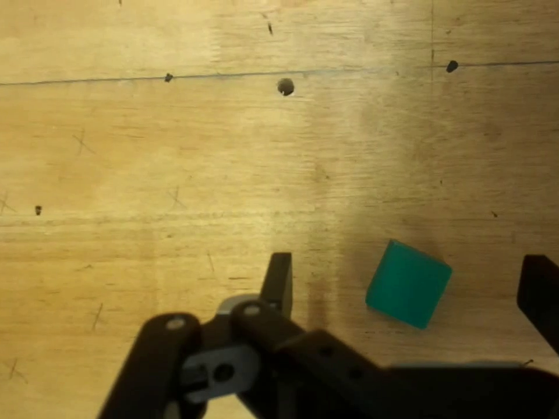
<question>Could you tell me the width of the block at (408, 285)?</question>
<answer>approx. 3.3 cm</answer>
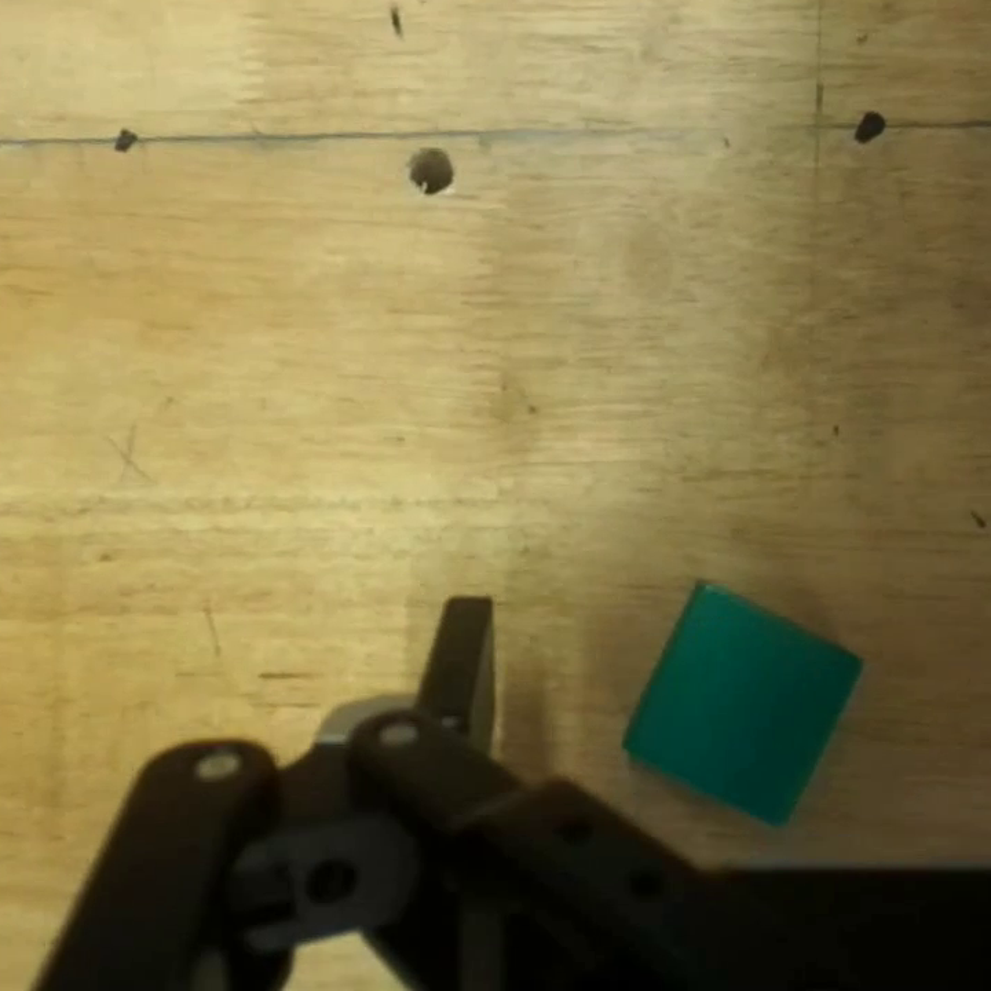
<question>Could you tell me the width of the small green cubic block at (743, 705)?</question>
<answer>approx. 3.3 cm</answer>
